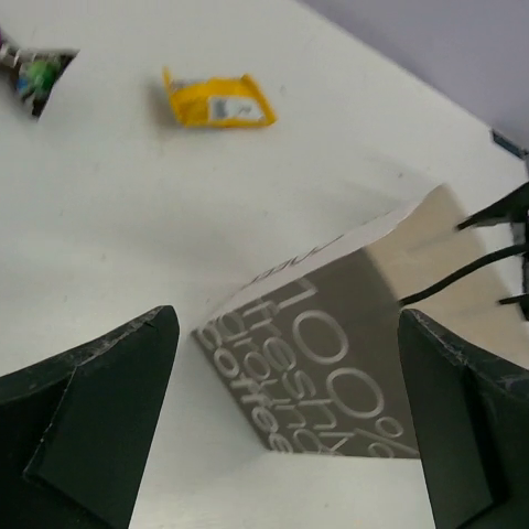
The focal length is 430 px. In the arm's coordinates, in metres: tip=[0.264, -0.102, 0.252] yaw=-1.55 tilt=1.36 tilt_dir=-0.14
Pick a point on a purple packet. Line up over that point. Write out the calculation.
Purple packet: pixel (31, 71)
Spot straight below the gripper: (108, 394)
Gap right in the image: about -0.108 m
Gap up in the image: about 0.226 m
Image right, in the arm's axes = (cos(yaw), sin(yaw)) = (cos(-1.55), sin(-1.55)) = (0.021, -1.000)
Image up, in the arm's axes = (-sin(yaw), cos(yaw)) = (1.000, 0.021)
Move = gap right * image right + gap up * image up = -0.108 * (0.021, -1.000) + 0.226 * (1.000, 0.021) = (0.224, 0.113) m
Goal = tip + move = (0.264, -0.102) + (0.224, 0.113) = (0.488, 0.011) m
Length of the move = sqrt(0.224^2 + 0.113^2) = 0.251 m
Lined up already (within 0.02 m)? 0.251 >= 0.02, so no
